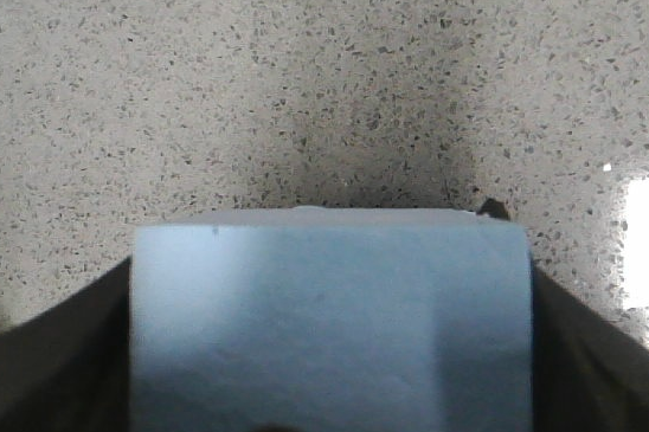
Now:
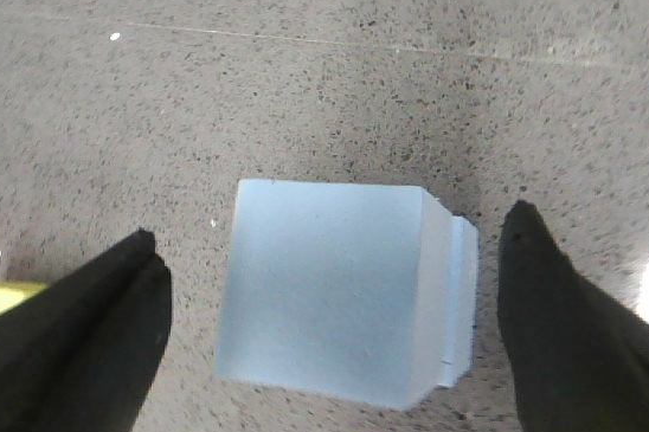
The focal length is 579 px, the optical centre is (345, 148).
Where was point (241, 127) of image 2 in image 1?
[158, 108]
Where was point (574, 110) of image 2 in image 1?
[586, 40]
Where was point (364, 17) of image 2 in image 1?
out of view
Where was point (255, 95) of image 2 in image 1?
[171, 64]
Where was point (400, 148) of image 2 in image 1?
[365, 114]
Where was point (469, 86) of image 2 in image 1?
[445, 24]
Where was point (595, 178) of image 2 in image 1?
[622, 126]
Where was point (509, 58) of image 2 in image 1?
out of view
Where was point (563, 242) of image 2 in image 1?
[587, 213]
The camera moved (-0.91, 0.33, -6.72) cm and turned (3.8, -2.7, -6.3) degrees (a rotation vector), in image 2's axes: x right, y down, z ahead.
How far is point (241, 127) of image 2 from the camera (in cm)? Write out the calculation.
Match in image 1: (158, 108)
Lens distortion: small
Without the rotation = (158, 108) rotated by (-3.8, 2.7, 6.3) degrees = (192, 128)
Shift in x = 192 - 241 = -49 px
Pixels from centre = 192 - 345 = -153 px
Depth = (focal length * move right - pixels from centre * move ahead) / shift = (579 * (-0.91) - (-153) * (-6.72)) / (-49) = (-526.89 - 1028.16) / (-49) = -1555.05 / (-49) = 31.7 cm
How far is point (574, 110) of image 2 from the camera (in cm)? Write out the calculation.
Match in image 1: (586, 40)
Lens distortion: small
Without the rotation = (586, 40) rotated by (-3.8, 2.7, 6.3) degrees = (625, 106)
Shift in x = 625 - 574 = 51 px
Pixels from centre = 625 - 345 = 280 px
Depth = (focal length * move right - pixels from centre * move ahead) / shift = (579 * (-0.91) - 280 * (-6.72)) / 51 = (-526.89 - (-1881.6)) / 51 = 1354.71 / 51 = 26.6 cm
